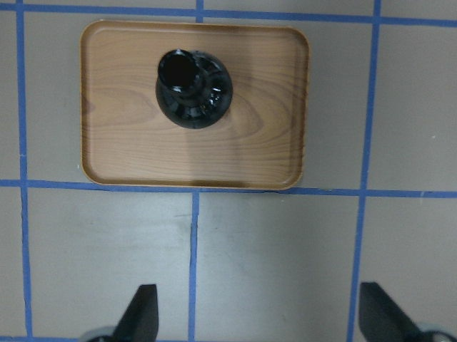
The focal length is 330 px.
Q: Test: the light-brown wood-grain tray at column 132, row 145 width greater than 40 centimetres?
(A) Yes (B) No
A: B
